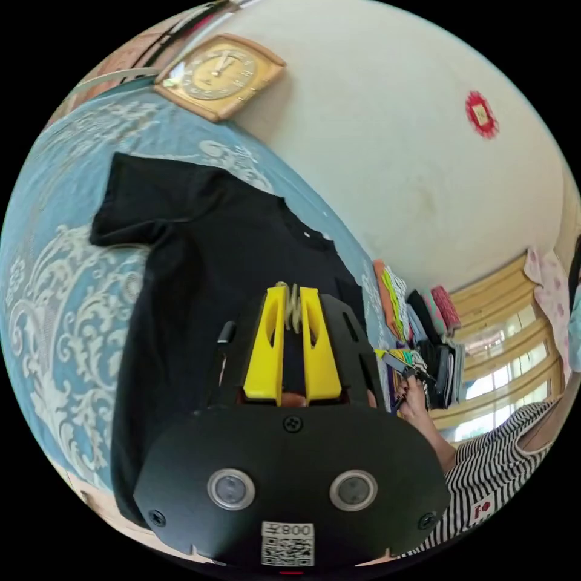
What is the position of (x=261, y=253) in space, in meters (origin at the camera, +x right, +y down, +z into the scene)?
(-0.080, -0.102, 0.412)

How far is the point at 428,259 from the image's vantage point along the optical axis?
1285 mm

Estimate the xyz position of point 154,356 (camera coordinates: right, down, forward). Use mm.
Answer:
(-191, 86, 175)

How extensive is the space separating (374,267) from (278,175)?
1024mm

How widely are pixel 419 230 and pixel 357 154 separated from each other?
78.2 cm

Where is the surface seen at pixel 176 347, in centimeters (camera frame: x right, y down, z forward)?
(-17.1, 7.8, 20.5)

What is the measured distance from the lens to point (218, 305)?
11.11 inches

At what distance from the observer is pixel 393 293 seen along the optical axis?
1086 millimetres

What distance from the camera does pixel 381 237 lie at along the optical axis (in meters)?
1.19

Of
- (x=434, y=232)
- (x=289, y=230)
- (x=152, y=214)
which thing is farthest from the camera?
(x=434, y=232)

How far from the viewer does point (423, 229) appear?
1.06m

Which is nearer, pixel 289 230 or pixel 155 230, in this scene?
pixel 155 230

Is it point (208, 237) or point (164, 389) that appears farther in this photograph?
point (208, 237)

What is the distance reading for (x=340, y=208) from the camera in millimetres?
1037

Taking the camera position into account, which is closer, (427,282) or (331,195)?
(331,195)

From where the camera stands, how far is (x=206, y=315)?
25.9cm

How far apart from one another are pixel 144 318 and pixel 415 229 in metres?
1.57

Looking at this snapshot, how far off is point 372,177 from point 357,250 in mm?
505

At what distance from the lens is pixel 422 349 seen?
116.0 centimetres

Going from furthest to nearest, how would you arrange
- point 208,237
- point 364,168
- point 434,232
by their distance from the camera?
point 434,232 > point 364,168 > point 208,237

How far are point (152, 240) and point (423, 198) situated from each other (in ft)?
4.74

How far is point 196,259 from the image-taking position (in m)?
0.27

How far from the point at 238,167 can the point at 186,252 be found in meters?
0.43
